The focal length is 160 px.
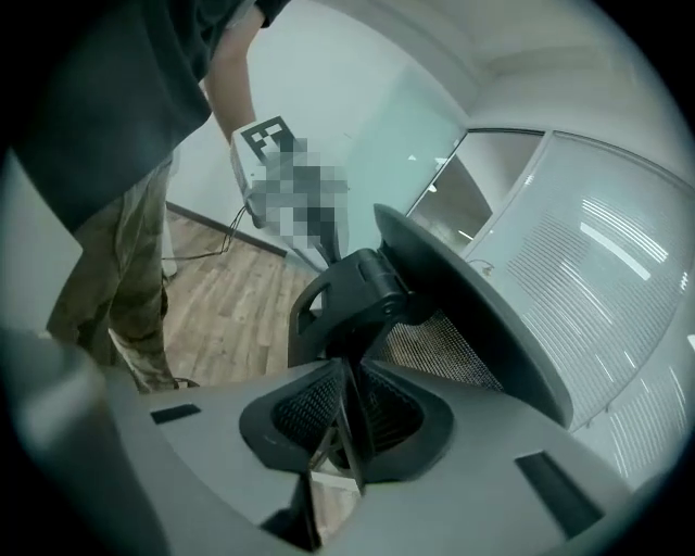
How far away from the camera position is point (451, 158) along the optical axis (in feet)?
4.288

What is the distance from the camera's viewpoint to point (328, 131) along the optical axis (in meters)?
1.095

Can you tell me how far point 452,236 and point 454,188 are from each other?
0.616 m

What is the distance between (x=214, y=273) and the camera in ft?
3.507

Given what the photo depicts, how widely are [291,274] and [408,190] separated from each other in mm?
1484

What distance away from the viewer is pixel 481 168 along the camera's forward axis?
1358 mm

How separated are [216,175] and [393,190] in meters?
1.767

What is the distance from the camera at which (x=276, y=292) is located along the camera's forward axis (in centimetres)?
133.8

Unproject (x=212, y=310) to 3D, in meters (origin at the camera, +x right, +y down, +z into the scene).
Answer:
(-0.885, 0.208, 0.869)

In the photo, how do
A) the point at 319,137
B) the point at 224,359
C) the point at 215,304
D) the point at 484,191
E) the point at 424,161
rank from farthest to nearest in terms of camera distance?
the point at 484,191 > the point at 424,161 > the point at 319,137 > the point at 215,304 > the point at 224,359

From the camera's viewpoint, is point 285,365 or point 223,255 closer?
point 285,365

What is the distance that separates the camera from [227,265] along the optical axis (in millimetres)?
1206

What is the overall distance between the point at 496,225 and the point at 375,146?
1.162 metres

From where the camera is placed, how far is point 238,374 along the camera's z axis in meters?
0.715

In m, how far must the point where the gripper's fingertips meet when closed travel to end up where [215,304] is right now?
1.201

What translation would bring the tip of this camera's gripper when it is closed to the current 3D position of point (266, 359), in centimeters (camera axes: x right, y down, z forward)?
(-49.6, 44.7, 76.9)

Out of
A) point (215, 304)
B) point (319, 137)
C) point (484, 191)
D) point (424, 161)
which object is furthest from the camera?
point (484, 191)

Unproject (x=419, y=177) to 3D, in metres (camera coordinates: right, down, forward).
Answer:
(0.706, -1.008, 1.420)

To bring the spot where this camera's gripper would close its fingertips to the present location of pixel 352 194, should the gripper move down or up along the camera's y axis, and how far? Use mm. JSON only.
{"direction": "up", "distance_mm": 842}

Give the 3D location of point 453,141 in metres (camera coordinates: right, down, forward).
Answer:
(1.050, -1.377, 1.199)

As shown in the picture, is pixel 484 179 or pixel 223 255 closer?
pixel 223 255

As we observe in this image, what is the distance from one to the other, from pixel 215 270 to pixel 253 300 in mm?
407

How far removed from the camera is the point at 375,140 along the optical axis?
3.869ft

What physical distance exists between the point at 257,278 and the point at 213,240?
2.053ft

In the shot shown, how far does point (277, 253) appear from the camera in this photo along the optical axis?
175.1 centimetres

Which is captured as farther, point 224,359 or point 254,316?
point 254,316

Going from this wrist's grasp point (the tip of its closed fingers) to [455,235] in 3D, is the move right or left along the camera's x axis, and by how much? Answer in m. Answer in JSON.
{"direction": "right", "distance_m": 1.410}
